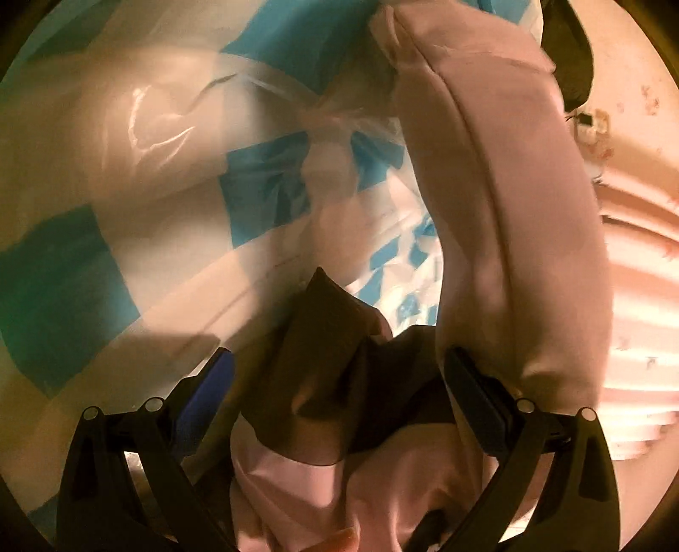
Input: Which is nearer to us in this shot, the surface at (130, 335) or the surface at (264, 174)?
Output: the surface at (130, 335)
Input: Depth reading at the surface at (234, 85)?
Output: about 8.7cm
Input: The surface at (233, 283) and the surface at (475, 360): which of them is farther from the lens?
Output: the surface at (233, 283)
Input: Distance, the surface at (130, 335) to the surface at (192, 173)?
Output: about 7.2cm
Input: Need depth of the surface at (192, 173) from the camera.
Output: about 9.0cm
